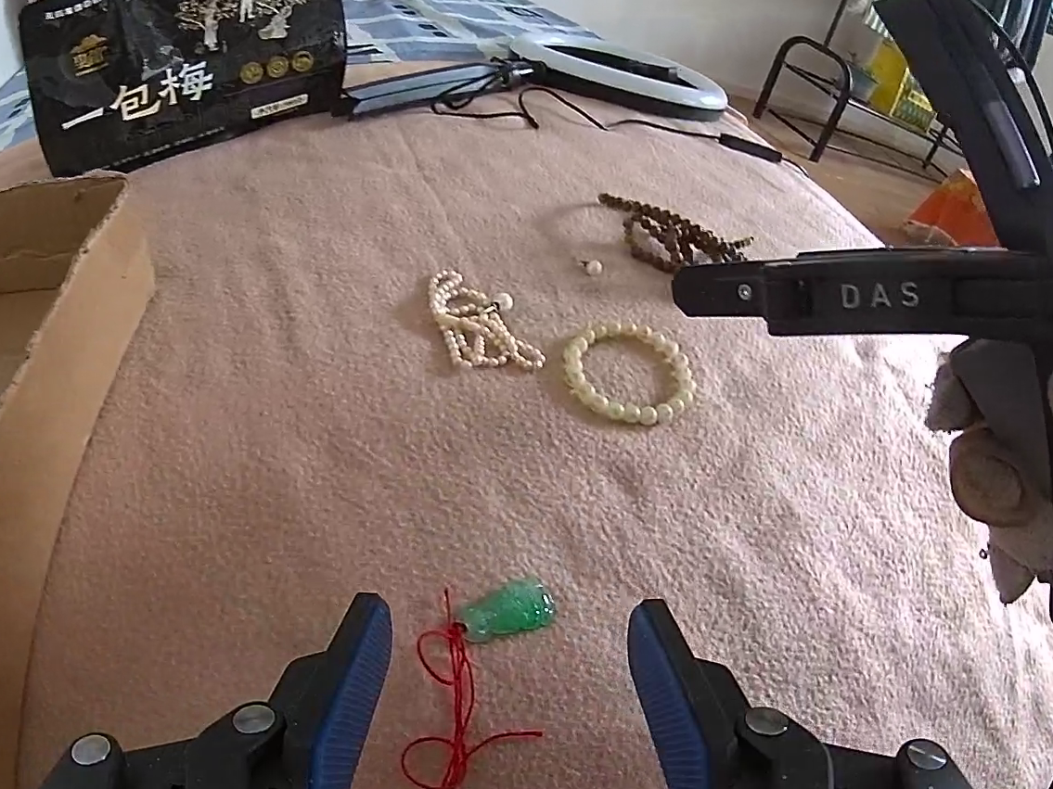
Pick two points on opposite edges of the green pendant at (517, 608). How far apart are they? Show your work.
Real size ≈ 3.1 cm
Edge pixels: (466, 634), (550, 592)
Size in pixels = √((550 - 466)² + (634 - 592)²) = 94 px
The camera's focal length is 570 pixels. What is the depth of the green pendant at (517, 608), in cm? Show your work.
Depth = focal length × real size / size in pixels = 570 × 3.1 / 94 = 18.8 cm
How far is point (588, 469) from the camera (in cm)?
21.5
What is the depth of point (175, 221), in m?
0.27
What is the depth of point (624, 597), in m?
0.19
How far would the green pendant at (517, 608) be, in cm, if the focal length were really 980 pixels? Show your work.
Depth = focal length × real size / size in pixels = 980 × 3.1 / 94 = 32.3 cm
